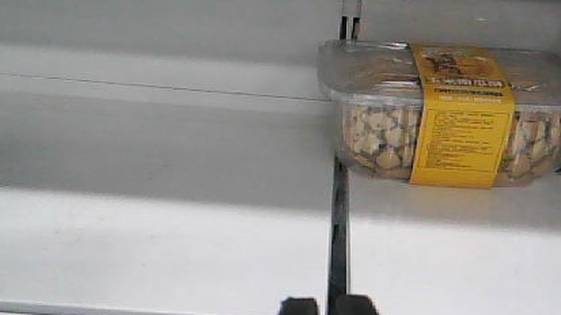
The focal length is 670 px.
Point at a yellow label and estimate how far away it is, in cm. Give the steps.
Position in the image: (467, 113)
Endpoints: (423, 115), (513, 116)
Size in pixels = sqrt((513 - 423)^2 + (116 - 115)^2) = 90 px
Physical size ≈ 7.1 cm
Depth = focal length * physical size / size in pixels = 670 * 7.1 / 90 = 52.9 cm
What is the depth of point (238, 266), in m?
0.470
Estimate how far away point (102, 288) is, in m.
0.438
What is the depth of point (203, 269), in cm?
46.4
